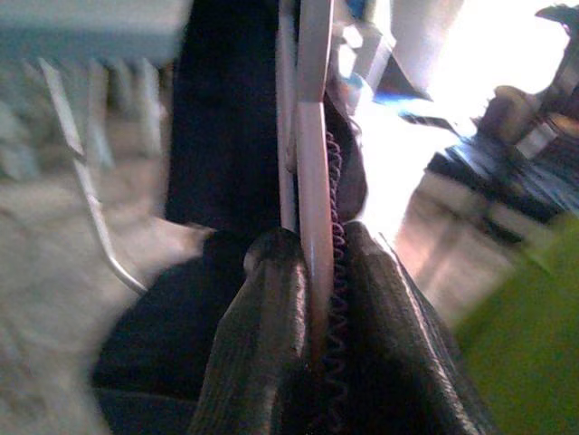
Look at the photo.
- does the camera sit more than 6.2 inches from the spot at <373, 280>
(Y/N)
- N
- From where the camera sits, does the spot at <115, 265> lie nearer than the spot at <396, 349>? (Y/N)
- N
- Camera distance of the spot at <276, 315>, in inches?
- 2.4 inches
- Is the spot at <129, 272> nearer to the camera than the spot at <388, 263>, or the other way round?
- the spot at <388, 263>
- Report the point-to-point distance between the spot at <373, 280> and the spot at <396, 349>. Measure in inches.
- 0.6 inches
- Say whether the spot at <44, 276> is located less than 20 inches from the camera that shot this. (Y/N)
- N
